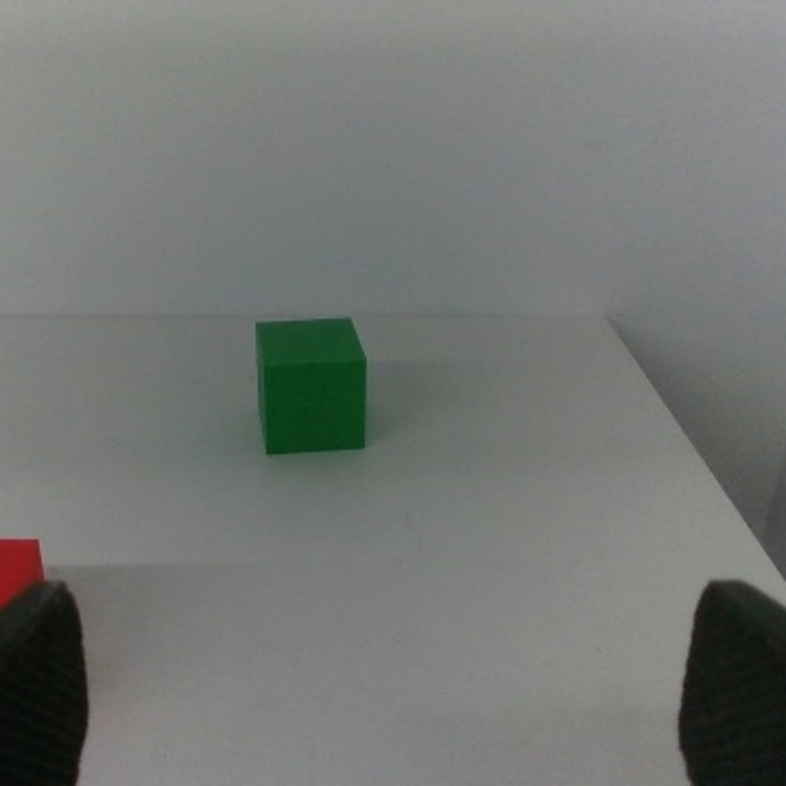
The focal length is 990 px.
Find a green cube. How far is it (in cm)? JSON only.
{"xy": [313, 361], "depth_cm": 46.0}
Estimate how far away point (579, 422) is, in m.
0.534
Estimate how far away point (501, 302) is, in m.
0.642
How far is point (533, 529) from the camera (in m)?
0.441
